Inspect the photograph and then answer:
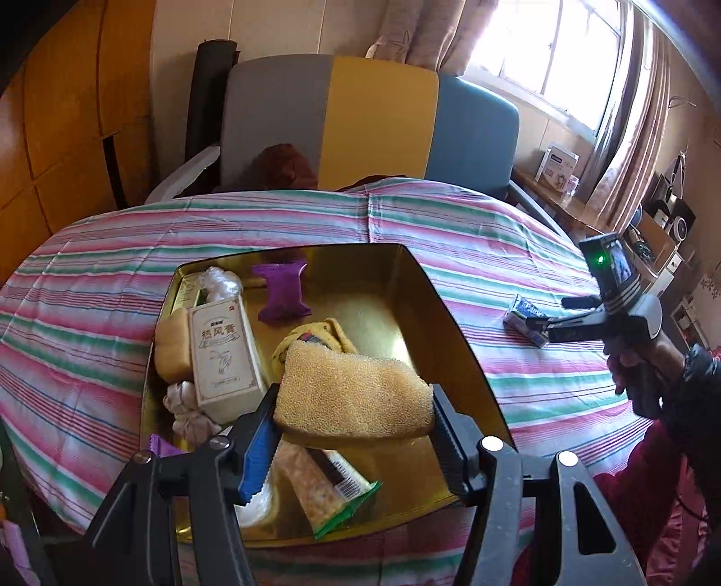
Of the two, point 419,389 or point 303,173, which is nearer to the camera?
point 419,389

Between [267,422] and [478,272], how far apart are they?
414 millimetres

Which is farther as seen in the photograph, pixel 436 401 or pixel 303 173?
pixel 303 173

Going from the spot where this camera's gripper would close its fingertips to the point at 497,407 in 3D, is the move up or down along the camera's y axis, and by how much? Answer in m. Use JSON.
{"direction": "down", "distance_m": 0.040}

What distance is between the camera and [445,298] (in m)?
0.357

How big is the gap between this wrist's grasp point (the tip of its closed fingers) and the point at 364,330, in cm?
17.4

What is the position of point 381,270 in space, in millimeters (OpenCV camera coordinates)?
(34, -55, 347)

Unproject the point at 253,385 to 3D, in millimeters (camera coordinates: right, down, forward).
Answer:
(-73, 52, 186)

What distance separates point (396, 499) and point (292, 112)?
1043 millimetres

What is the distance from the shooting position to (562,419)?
0.822 feet

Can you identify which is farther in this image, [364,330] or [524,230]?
[524,230]

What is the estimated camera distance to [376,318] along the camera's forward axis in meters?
0.316

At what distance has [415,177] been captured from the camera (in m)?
0.912

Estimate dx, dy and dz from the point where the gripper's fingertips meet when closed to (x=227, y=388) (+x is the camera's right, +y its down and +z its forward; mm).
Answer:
(-93, 20, 51)

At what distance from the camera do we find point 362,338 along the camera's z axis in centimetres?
29.5

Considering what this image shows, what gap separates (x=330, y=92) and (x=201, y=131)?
52.3 centimetres

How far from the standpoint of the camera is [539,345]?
0.325 meters

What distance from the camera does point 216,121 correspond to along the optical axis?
77.3 centimetres

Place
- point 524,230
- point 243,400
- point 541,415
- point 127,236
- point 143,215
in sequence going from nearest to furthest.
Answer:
1. point 243,400
2. point 541,415
3. point 127,236
4. point 143,215
5. point 524,230

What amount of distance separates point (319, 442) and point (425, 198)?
0.502m

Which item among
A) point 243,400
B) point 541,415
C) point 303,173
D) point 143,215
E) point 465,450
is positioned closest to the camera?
point 465,450

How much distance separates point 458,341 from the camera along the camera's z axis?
246mm

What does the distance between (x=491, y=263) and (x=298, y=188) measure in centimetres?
60.2

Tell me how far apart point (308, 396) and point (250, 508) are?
0.376 ft

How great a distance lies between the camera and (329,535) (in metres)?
0.145

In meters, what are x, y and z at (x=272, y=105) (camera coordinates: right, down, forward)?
(-0.282, -0.722, 0.726)

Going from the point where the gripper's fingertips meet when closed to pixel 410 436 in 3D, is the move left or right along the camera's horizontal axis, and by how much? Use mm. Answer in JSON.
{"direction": "right", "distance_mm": 22}
